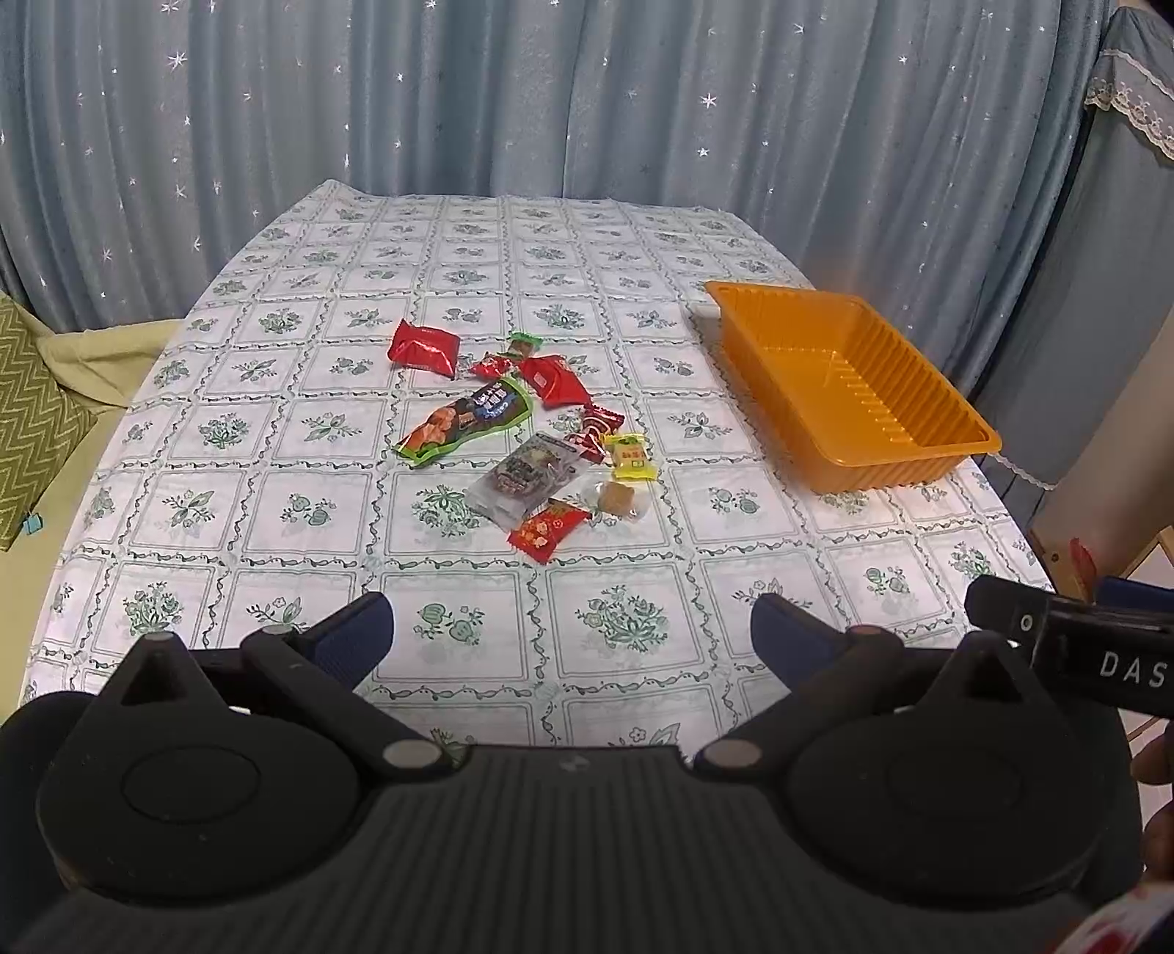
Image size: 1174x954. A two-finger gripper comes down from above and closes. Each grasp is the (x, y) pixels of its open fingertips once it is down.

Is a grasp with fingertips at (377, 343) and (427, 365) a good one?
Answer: No

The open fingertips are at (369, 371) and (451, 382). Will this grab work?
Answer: No

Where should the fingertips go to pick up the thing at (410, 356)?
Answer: [[380, 358], [470, 350]]

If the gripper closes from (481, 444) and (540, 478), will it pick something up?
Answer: No

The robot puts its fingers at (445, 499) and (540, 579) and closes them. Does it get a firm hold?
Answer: No

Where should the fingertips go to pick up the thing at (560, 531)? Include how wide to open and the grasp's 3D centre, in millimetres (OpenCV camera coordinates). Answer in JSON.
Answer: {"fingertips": [[505, 441], [588, 492]], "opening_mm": 76, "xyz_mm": [-20, 1, 394]}

